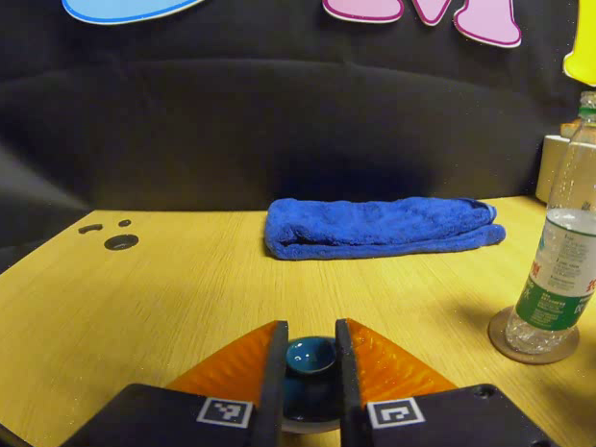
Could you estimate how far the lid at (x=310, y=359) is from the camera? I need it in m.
0.12 m.

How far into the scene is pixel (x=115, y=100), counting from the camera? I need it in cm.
35 cm.

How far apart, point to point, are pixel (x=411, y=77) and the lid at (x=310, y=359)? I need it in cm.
42 cm.

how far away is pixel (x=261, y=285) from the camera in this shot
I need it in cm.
32 cm.

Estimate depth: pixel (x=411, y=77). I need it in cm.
37 cm.

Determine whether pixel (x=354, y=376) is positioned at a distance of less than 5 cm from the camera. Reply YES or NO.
NO.

